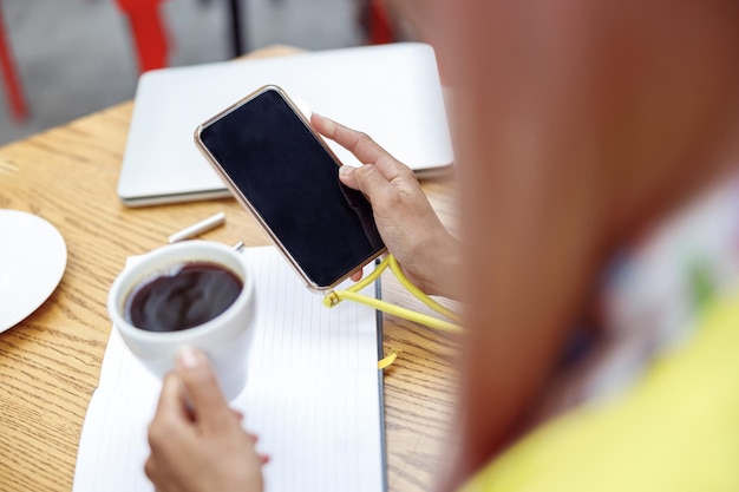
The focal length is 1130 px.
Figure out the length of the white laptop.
about 27.5 cm

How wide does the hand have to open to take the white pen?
about 0.8 cm

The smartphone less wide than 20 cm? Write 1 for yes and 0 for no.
1

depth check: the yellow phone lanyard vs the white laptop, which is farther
the white laptop

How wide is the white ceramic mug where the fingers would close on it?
about 8.9 cm

